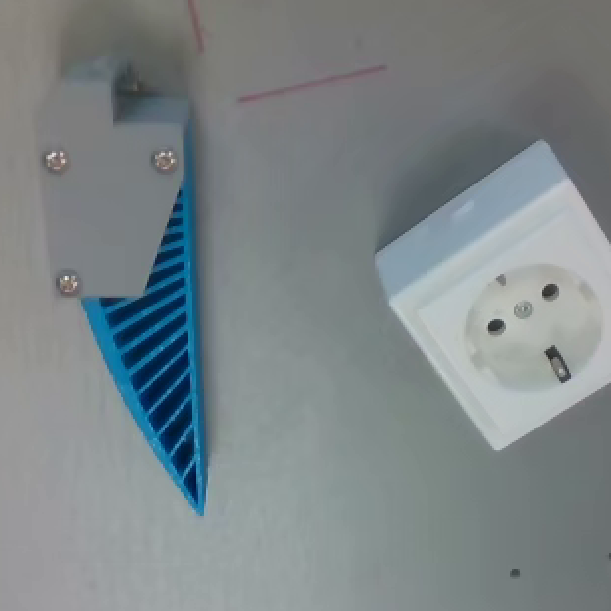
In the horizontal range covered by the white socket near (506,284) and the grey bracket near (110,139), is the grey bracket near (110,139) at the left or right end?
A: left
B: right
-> A
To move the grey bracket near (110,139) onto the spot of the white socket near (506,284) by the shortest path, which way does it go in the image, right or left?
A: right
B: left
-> A
